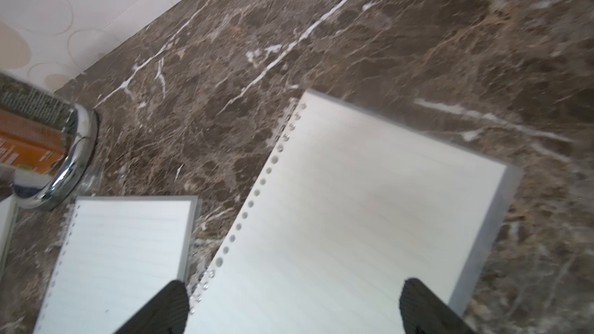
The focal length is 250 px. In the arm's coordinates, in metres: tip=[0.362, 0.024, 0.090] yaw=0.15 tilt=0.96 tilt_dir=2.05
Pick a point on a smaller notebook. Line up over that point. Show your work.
Smaller notebook: at (124, 251)
Spot straight below the gripper: (345, 283)
Gap right in the picture ≈ -0.218 m
Gap up in the picture ≈ 0.021 m
Picture right, in the arm's axes = (cos(yaw), sin(yaw)) = (cos(0.15), sin(0.15)) = (0.989, 0.149)
Picture up, in the arm's axes = (-sin(yaw), cos(yaw)) = (-0.149, 0.989)
Move = gap right · picture right + gap up · picture up = -0.218 · (0.989, 0.149) + 0.021 · (-0.149, 0.989) = (-0.219, -0.012) m
New position = tip + move = (0.362, 0.024) + (-0.219, -0.012) = (0.143, 0.012) m
Distance to move = √((-0.219)² + (-0.012)²) = 0.219 m
Already lined up (within 0.02 m)? 0.219 ≥ 0.02, so no
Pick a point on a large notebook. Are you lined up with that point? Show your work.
Large notebook: at (374, 205)
Spot straight below the gripper: (345, 283)
Gap right in the picture ≈ 0.023 m
Gap up in the picture ≈ 0.044 m
Picture right, in the arm's axes = (cos(yaw), sin(yaw)) = (cos(0.15), sin(0.15)) = (0.989, 0.149)
Picture up, in the arm's axes = (-sin(yaw), cos(yaw)) = (-0.149, 0.989)
Move = gap right · picture right + gap up · picture up = 0.023 · (0.989, 0.149) + 0.044 · (-0.149, 0.989) = (0.016, 0.047) m
New position = tip + move = (0.362, 0.024) + (0.016, 0.047) = (0.378, 0.071) m
Distance to move = √(0.016² + 0.047²) = 0.050 m
Lined up (within 0.02 m)? 0.050 ≥ 0.02, so no
